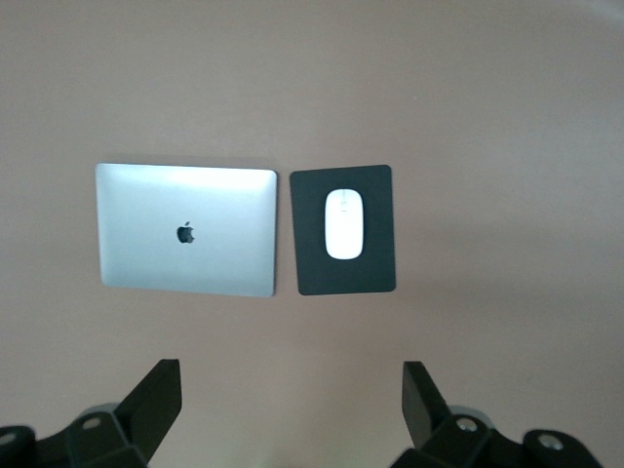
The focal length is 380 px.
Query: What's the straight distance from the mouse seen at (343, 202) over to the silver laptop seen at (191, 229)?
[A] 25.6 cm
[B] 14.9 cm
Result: [A] 25.6 cm
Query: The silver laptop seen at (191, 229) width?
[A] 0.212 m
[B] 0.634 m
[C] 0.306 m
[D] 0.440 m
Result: [A] 0.212 m
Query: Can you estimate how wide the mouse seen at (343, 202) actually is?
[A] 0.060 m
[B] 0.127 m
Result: [A] 0.060 m
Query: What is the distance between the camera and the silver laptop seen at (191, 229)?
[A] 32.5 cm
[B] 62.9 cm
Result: [B] 62.9 cm
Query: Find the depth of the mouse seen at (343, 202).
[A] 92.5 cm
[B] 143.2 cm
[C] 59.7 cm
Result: [C] 59.7 cm
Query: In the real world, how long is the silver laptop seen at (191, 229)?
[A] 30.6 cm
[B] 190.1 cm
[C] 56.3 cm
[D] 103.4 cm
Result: [A] 30.6 cm
